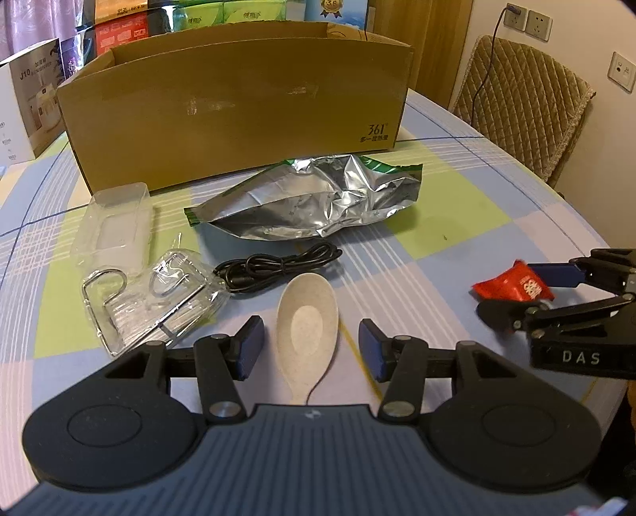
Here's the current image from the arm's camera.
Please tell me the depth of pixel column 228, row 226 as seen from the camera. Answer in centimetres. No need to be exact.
18
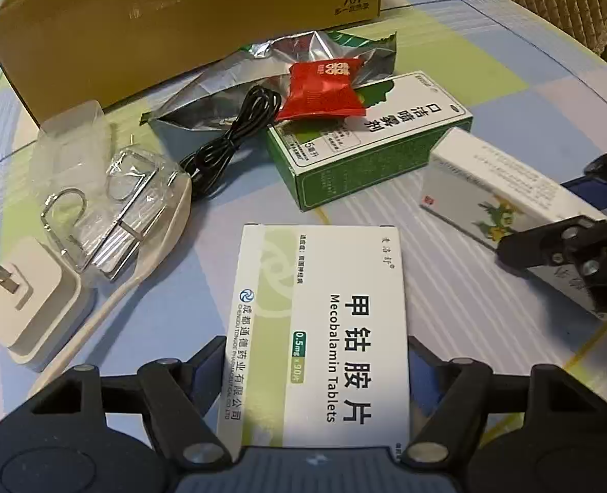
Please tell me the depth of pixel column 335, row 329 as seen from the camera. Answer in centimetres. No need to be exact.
14
